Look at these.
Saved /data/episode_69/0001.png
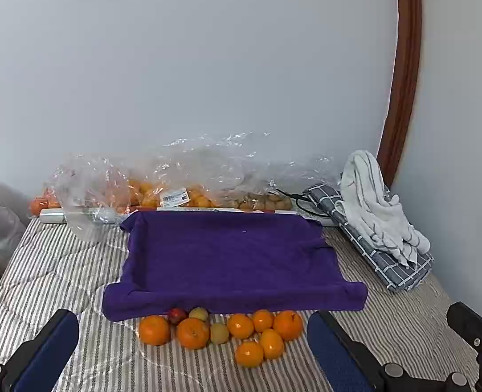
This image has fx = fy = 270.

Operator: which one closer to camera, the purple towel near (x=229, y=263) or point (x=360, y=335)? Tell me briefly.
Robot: Looks like point (x=360, y=335).
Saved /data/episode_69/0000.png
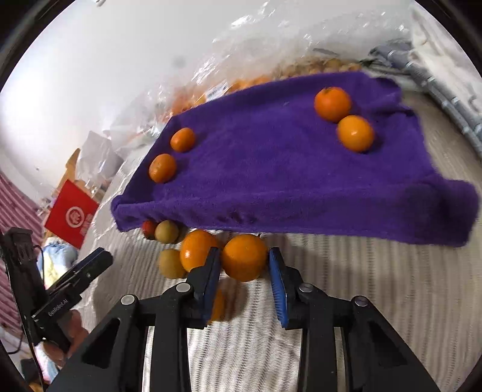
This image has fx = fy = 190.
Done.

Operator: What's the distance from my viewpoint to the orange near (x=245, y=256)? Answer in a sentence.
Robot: The depth is 10.5 centimetres.
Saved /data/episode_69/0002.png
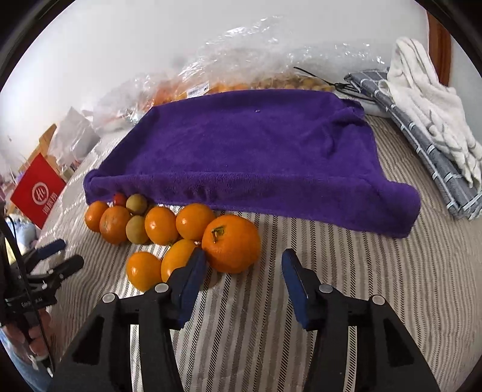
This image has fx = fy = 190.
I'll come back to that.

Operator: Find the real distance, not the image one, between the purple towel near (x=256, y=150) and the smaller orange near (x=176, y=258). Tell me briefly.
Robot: Around 14.8 centimetres.
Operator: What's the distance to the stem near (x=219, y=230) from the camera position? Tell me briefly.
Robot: Close to 11.4 centimetres.
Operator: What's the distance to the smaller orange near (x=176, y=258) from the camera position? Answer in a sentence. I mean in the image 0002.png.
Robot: I'd say 11.9 centimetres.
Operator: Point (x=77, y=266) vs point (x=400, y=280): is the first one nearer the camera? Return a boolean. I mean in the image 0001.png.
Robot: True
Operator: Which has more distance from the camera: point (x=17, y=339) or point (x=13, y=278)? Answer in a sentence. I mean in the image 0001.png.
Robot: Point (x=13, y=278) sits farther back.
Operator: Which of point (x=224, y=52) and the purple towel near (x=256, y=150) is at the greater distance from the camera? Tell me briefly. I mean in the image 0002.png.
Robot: point (x=224, y=52)
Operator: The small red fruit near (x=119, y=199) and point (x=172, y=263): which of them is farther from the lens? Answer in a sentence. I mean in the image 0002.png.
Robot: The small red fruit near (x=119, y=199) is more distant.
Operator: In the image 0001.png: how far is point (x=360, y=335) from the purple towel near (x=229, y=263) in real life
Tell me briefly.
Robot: Straight line: 24.7 centimetres.
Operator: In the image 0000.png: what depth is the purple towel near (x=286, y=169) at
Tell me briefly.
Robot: Close to 16.5 centimetres.
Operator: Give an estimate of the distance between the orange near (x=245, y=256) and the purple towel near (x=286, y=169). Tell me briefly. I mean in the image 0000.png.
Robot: Just about 9.5 centimetres.
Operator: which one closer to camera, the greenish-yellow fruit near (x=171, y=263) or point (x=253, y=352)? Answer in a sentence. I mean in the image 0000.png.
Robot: Point (x=253, y=352) sits closer.
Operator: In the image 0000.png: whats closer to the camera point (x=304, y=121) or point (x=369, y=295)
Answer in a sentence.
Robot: It looks like point (x=369, y=295) is nearer.
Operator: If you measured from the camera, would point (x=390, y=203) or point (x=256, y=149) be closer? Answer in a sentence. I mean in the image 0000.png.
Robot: Pretty sure it's point (x=390, y=203).
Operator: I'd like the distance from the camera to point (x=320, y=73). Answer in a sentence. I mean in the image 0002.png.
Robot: The camera is 28.1 centimetres from point (x=320, y=73).
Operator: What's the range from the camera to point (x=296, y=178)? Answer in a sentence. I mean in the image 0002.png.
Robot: It's about 13.1 centimetres away.
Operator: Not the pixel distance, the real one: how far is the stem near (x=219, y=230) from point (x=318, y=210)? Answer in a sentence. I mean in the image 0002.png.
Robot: The distance is about 8.1 centimetres.
